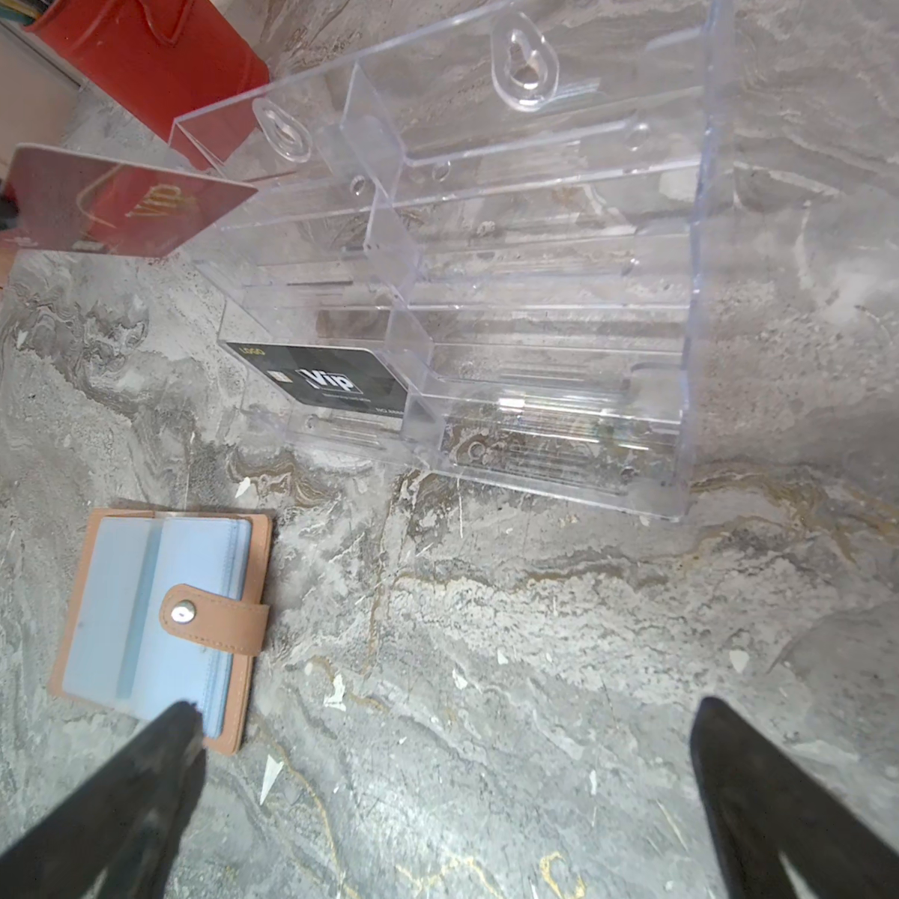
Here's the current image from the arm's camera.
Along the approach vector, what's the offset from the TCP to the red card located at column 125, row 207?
9.1 centimeters.
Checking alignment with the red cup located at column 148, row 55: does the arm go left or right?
Left.
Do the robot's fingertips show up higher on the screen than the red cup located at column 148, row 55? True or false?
False.
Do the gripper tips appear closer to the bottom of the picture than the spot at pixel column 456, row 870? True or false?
False.
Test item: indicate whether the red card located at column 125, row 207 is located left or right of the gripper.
Left.
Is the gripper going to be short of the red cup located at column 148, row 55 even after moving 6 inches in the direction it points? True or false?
True.
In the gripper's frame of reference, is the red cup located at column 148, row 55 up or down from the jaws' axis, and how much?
Up 15.0 centimeters.
